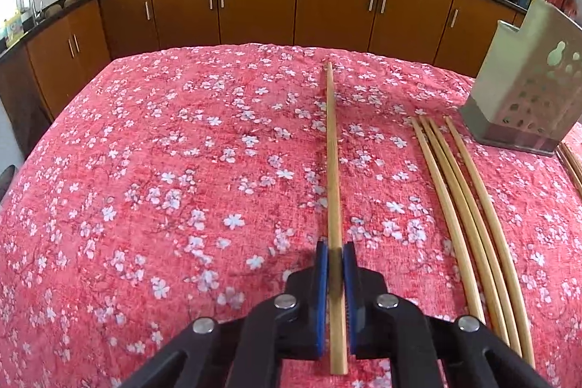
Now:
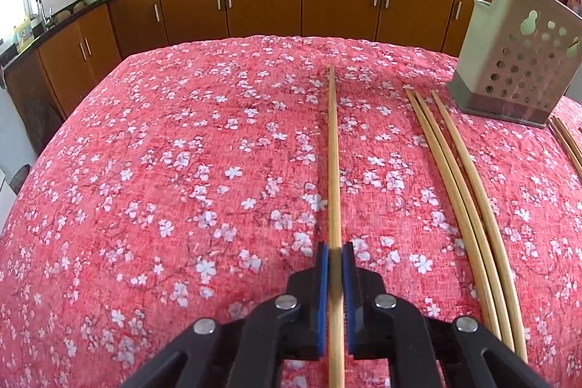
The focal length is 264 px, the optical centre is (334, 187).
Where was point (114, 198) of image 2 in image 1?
[97, 242]
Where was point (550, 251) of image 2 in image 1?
[561, 294]
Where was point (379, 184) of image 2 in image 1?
[400, 236]
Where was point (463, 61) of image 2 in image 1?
[480, 86]
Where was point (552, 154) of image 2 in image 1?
[561, 186]
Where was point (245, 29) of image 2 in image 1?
[237, 31]
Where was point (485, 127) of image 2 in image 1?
[500, 159]
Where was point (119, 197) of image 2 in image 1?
[103, 241]
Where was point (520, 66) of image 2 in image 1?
[541, 96]
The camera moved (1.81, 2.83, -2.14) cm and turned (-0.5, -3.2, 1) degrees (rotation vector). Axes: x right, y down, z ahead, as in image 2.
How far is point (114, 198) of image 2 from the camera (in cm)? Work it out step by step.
Match in image 1: (97, 242)
Lens distortion: too large to triangulate
Estimated depth: about 14.2 cm
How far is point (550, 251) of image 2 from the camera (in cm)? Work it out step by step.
Match in image 1: (561, 294)
Lens distortion: too large to triangulate
Estimated depth: about 14.0 cm
